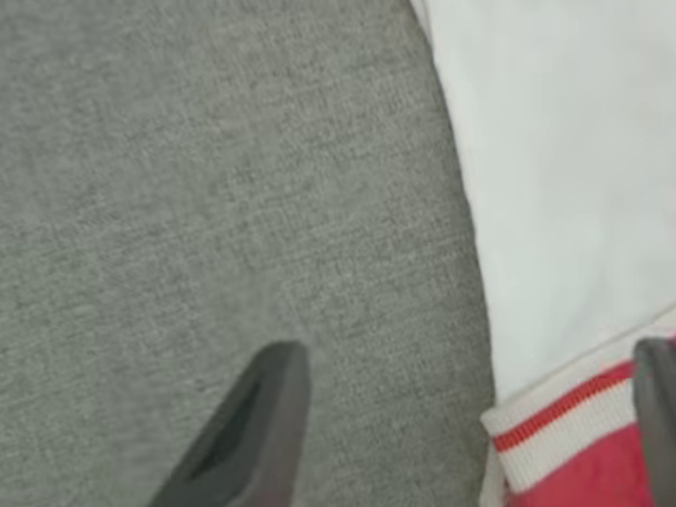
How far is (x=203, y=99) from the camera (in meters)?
0.179

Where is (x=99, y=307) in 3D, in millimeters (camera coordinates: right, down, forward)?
(-49, 11, 176)

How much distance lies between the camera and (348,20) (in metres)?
0.179

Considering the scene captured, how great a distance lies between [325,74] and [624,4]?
2.57 inches

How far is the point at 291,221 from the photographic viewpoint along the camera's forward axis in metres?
0.175

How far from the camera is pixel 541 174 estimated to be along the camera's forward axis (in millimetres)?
168

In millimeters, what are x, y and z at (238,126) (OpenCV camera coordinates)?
(-20, -27, 177)

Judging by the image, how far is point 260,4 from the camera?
0.592 feet

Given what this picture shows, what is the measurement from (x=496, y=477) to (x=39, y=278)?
0.341 feet

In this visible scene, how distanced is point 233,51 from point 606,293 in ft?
0.307

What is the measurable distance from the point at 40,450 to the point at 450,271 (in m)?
0.093

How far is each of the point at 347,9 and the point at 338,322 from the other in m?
0.067

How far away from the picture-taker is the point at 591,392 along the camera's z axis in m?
0.159

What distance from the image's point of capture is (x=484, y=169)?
170 mm

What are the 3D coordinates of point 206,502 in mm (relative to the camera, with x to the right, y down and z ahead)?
(-12, 24, 79)

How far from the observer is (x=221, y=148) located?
177mm

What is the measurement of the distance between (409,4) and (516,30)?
2.4cm

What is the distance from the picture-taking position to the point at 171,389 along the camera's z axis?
0.568 feet
